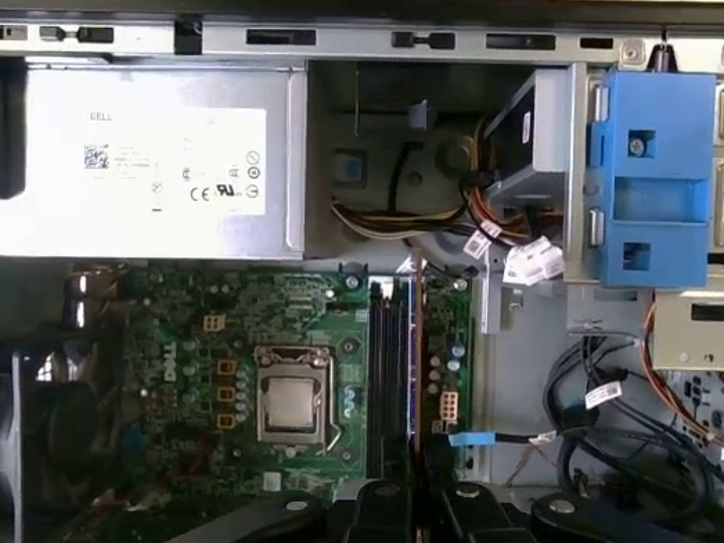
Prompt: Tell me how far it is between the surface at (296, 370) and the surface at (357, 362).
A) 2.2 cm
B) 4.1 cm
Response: B) 4.1 cm

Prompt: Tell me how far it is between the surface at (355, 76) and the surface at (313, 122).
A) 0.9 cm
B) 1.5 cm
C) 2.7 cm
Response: C) 2.7 cm

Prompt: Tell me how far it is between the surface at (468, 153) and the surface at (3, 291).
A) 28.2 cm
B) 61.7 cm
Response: A) 28.2 cm

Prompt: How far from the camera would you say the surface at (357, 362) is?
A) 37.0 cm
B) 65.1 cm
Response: A) 37.0 cm

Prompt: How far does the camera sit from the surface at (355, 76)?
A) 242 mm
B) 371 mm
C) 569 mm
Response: A) 242 mm

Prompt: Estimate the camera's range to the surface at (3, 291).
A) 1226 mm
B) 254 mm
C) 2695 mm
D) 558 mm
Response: B) 254 mm

